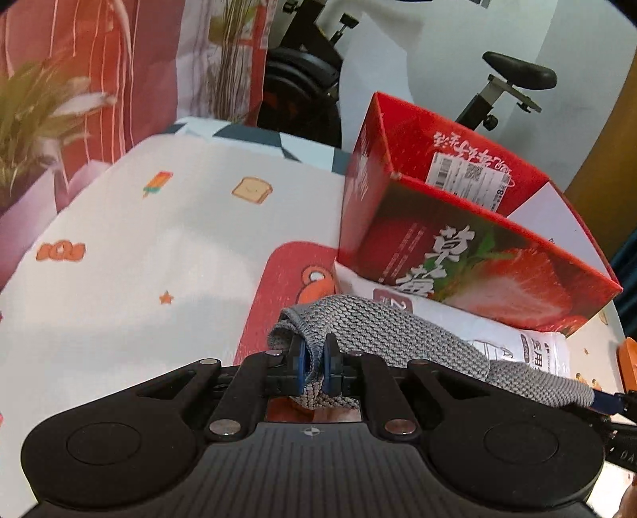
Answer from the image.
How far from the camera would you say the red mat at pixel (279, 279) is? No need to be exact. 263 mm, roughly.
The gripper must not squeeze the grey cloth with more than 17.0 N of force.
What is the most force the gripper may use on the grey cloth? The gripper may use at most 17.0 N of force.
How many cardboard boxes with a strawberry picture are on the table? One box
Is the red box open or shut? Open
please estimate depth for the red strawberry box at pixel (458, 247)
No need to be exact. It's 195 mm away.
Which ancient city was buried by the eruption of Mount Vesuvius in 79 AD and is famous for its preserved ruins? The Roman city of Pompeii was buried by that eruption.
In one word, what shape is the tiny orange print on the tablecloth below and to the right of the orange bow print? Star
